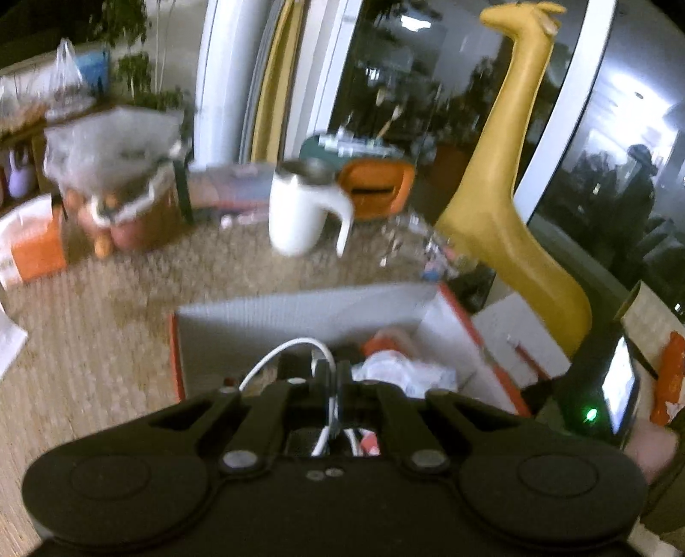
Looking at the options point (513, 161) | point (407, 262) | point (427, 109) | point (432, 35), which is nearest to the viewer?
point (407, 262)

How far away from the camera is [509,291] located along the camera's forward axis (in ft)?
1.87

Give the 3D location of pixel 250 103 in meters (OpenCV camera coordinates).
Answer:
(-0.443, -0.978, 1.401)

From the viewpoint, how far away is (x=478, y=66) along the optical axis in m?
2.25

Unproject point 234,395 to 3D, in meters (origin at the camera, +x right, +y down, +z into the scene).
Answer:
(-0.030, 0.030, 0.087)

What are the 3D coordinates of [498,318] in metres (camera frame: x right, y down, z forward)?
(0.274, 0.045, 0.488)

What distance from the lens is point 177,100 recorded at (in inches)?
49.08

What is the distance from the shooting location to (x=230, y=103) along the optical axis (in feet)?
4.47

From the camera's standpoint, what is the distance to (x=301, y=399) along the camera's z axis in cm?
9.8

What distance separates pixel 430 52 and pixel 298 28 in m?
1.73

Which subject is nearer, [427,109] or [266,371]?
[266,371]

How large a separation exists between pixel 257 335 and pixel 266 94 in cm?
149.6

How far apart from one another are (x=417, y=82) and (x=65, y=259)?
3.10 meters

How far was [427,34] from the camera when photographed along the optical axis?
6.615 ft

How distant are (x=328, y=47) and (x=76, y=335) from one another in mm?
1588

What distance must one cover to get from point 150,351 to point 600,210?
99.42 inches

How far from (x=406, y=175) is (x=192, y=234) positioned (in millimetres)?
396

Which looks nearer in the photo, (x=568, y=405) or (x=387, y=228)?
(x=568, y=405)

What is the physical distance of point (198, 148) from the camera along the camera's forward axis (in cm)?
153.3

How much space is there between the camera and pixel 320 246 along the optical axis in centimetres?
52.7

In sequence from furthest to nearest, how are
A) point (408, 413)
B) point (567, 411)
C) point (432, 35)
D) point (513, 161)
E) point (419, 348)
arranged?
point (432, 35) → point (513, 161) → point (419, 348) → point (567, 411) → point (408, 413)

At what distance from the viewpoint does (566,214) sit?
178.7cm

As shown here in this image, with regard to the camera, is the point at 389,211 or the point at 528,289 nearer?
the point at 389,211
